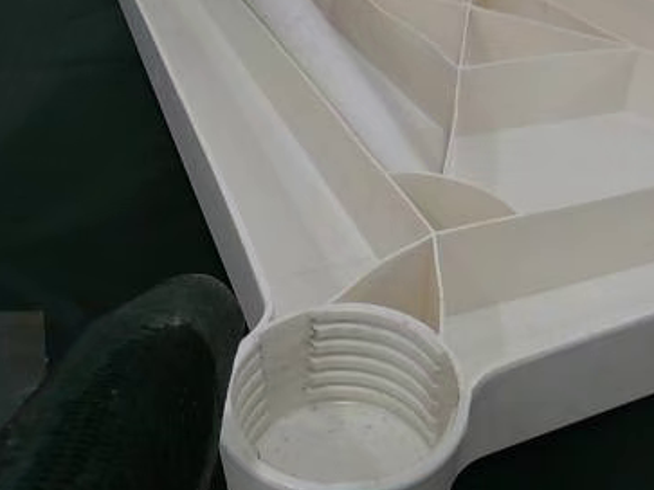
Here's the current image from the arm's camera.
(1) what's the real distance the spot at pixel 307,20 to the spot at pixel 415,332
A: 11.4 cm
B: 20.3 cm
Solution: B
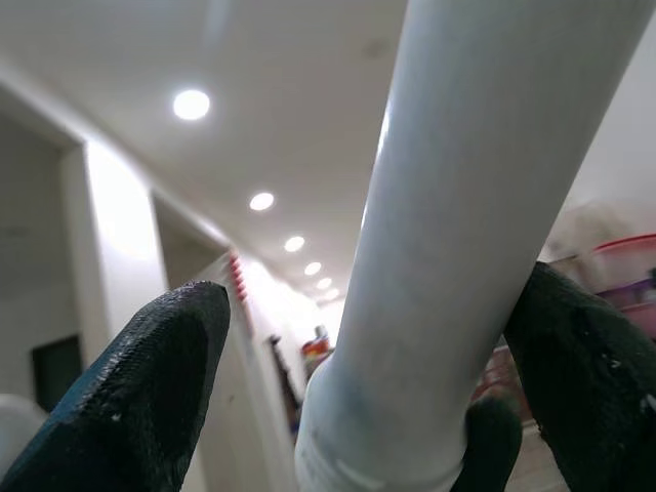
(2) what's the real distance the spot at pixel 516,269 to the spot at pixel 354,366
A: 5.7 cm
B: 1.8 cm
C: 2.6 cm
D: 3.9 cm
Solution: D
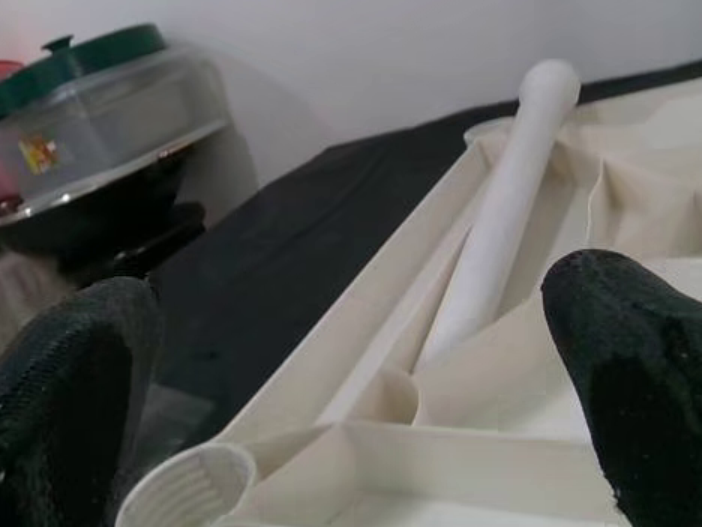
(3) what's the real distance the spot at pixel 380,305 to the spot at pixel 357,406
A: 8.6 cm
B: 18.1 cm
C: 1.9 cm
D: 4.1 cm
Solution: A
